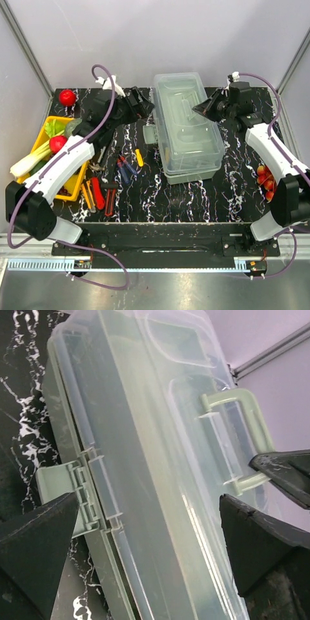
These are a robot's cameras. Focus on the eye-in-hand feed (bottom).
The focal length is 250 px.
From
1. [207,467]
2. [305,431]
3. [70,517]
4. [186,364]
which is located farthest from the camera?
[305,431]

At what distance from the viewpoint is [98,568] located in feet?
1.22

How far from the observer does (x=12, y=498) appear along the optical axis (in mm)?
346

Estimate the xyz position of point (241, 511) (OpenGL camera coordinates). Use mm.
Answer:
(39, -21, -114)

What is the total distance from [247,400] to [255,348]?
534 mm

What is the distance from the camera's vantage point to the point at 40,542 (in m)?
0.10

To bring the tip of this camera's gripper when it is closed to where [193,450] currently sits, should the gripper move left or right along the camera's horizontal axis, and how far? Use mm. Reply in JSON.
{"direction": "right", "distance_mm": 45}

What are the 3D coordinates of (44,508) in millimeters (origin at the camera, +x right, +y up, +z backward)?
(-51, -20, -113)

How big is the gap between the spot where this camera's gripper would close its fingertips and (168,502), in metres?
0.09

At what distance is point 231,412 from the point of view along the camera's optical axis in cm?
30.7

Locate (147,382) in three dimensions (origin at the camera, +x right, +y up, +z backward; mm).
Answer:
(-7, 83, -253)

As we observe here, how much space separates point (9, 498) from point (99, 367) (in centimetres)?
22.4

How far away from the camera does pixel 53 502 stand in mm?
123

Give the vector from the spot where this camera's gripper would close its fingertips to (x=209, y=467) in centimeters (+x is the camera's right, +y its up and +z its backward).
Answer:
(6.4, 1.8, -12.7)

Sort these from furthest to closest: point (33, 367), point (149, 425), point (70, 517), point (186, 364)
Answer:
point (33, 367) > point (186, 364) > point (149, 425) > point (70, 517)

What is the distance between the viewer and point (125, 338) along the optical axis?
25.3 cm

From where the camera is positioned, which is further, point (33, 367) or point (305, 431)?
point (305, 431)

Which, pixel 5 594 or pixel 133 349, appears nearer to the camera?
pixel 5 594

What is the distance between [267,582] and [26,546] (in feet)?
0.28

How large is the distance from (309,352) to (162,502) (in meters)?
0.69

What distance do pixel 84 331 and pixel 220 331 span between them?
1.576 feet

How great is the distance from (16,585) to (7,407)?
36.1cm

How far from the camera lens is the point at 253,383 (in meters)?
0.81

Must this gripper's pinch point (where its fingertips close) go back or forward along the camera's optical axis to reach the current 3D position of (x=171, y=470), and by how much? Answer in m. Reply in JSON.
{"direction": "forward", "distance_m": 0.096}

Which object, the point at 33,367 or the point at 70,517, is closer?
the point at 70,517

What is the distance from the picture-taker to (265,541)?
0.09 metres

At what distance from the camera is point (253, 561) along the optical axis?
10.0cm
